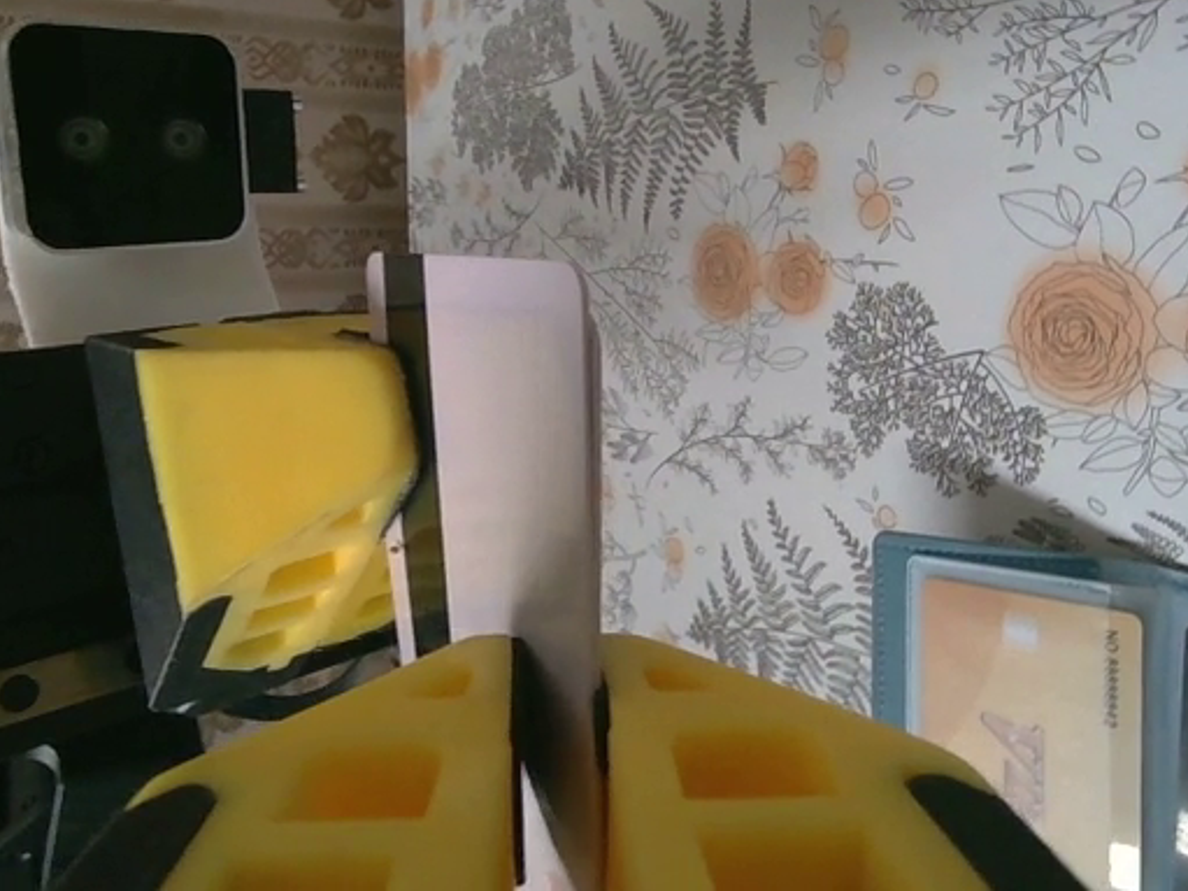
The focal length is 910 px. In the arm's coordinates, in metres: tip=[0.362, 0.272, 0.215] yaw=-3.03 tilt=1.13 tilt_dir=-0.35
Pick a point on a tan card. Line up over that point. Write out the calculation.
Tan card: at (1028, 680)
Spot straight below the gripper: right of the picture
Offset right in the picture ~ -0.069 m
Offset up in the picture ~ -0.062 m
Picture right, in the arm's axes = (cos(yaw), sin(yaw)) = (cos(-3.03), sin(-3.03)) = (-0.994, -0.111)
Picture up, in the arm's axes = (-sin(yaw), cos(yaw)) = (0.111, -0.994)
Move = offset right * picture right + offset up * picture up = -0.069 * (-0.994, -0.111) + (-0.062) * (0.111, -0.994) = (0.062, 0.069) m
New position = tip + move = (0.362, 0.272) + (0.062, 0.069) = (0.424, 0.341) m
Length of the move = sqrt(0.062**2 + 0.069**2) = 0.093 m
Lined up before the move (within 0.02 m)? 0.093 >= 0.02, so no
